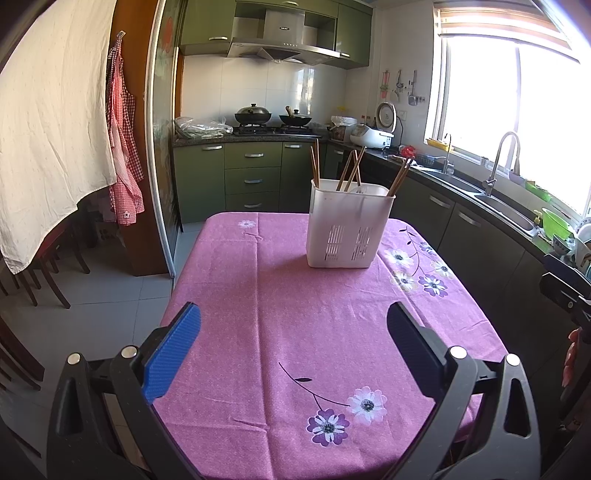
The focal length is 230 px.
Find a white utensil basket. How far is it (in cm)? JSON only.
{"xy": [345, 222], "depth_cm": 38.1}
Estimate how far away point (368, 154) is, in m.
1.345
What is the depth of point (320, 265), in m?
0.433
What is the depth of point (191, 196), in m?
1.705
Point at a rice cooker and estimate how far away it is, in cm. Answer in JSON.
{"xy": [368, 137], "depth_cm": 149.2}
